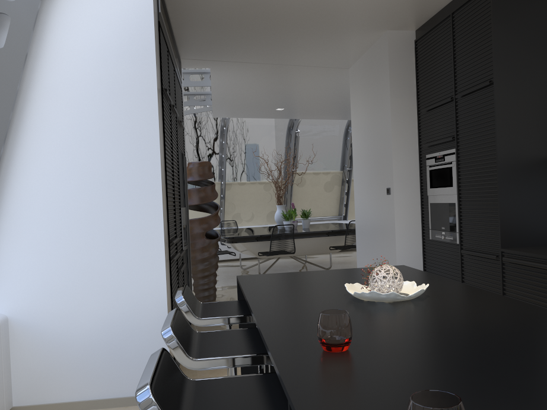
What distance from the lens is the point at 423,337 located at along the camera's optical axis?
153cm

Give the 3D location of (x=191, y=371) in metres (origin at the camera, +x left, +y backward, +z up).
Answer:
(0.63, -4.03, -1.27)

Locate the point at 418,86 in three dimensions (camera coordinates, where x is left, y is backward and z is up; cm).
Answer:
(-143, -515, 116)

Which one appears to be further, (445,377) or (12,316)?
(12,316)

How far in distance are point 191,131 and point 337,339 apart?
10.0 meters

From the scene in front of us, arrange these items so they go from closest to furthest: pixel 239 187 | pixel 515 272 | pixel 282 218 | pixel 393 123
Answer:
pixel 515 272, pixel 393 123, pixel 282 218, pixel 239 187

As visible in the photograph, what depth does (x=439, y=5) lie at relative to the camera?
452cm

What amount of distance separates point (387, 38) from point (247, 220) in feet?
24.2

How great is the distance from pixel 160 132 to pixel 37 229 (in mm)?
983

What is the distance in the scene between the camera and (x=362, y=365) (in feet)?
4.28

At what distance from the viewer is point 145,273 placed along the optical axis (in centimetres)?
341

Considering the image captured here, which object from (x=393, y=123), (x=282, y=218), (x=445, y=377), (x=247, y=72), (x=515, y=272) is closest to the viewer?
(x=445, y=377)

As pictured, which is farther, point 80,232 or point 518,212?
point 518,212

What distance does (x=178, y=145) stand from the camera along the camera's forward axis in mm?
5144

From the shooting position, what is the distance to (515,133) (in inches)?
150

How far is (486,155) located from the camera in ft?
13.0

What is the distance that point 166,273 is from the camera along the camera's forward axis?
3452 mm

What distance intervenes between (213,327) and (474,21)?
146 inches

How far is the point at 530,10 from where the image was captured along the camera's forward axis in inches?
151

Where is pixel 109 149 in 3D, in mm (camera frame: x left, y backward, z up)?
(1045, -3381, 355)

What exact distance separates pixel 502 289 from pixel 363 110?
2929mm

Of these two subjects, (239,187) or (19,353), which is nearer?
(19,353)

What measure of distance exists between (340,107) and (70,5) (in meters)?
6.61
